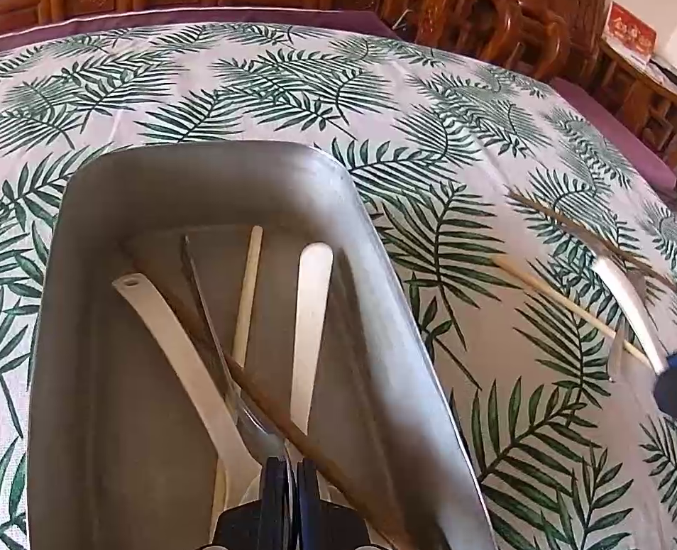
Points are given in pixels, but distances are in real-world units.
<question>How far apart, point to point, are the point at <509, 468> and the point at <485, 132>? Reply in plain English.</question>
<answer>The distance from the point at <509, 468> to the point at <485, 132> is 34.2cm.</answer>
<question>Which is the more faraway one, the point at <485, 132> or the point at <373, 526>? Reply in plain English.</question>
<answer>Of the two, the point at <485, 132> and the point at <373, 526>, the farther is the point at <485, 132>.</answer>
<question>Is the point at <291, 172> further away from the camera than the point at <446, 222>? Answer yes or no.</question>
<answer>No.</answer>
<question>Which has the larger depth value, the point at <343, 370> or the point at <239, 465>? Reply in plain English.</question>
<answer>Looking at the point at <343, 370> and the point at <239, 465>, the one further back is the point at <343, 370>.</answer>
